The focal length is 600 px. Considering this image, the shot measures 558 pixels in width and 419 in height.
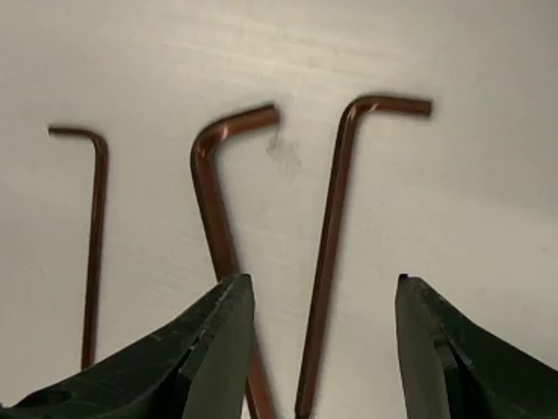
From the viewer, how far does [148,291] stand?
0.30 m

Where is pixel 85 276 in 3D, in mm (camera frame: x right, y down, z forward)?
(-96, 33, 306)

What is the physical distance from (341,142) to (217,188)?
64 millimetres

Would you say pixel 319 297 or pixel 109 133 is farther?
pixel 109 133

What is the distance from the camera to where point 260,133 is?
28.3 cm

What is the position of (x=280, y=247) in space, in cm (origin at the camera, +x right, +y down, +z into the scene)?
(0.1, 1.8, 28.2)

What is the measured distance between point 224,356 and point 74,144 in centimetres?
21.8

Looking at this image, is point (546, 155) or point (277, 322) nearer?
point (546, 155)

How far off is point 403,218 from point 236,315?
0.15m

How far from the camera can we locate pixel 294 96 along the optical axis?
0.28m

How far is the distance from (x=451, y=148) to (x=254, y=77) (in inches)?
3.83

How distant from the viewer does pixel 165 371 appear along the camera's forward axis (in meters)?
0.09

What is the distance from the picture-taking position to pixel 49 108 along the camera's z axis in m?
0.31

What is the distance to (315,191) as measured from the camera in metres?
0.28

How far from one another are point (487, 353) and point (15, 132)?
28.6 cm

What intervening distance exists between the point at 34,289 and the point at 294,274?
13.6cm

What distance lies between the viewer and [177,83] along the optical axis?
292 millimetres

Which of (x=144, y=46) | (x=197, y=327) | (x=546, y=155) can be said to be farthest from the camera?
(x=144, y=46)

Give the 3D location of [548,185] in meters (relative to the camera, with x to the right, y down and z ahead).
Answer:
(0.118, -0.011, 0.253)

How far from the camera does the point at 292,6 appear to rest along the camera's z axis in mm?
278

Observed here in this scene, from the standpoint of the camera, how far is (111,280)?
30.2cm

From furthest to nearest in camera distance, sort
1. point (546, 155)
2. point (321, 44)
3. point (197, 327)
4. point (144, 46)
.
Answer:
point (144, 46), point (321, 44), point (546, 155), point (197, 327)

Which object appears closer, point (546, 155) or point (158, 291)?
point (546, 155)
